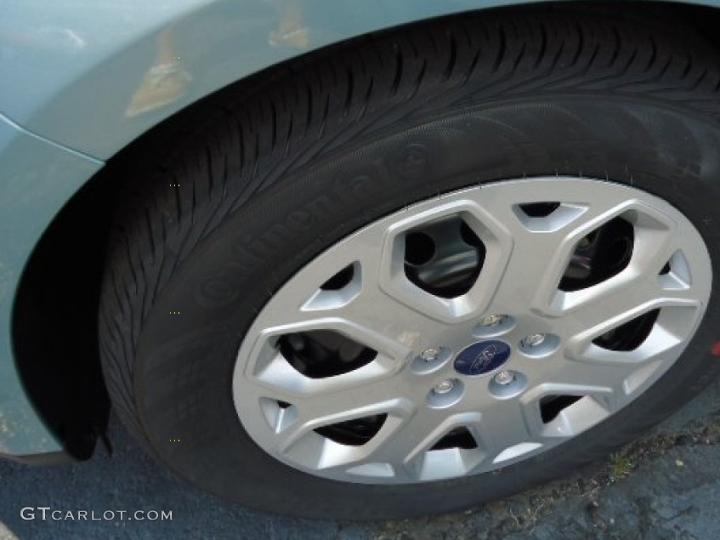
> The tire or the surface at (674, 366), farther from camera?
the surface at (674, 366)
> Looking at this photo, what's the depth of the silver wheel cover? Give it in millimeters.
about 1172 millimeters
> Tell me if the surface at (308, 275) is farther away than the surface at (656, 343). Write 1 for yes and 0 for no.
0
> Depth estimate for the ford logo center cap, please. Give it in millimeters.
about 1200 millimeters
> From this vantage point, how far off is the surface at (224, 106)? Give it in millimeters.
about 1030 millimeters
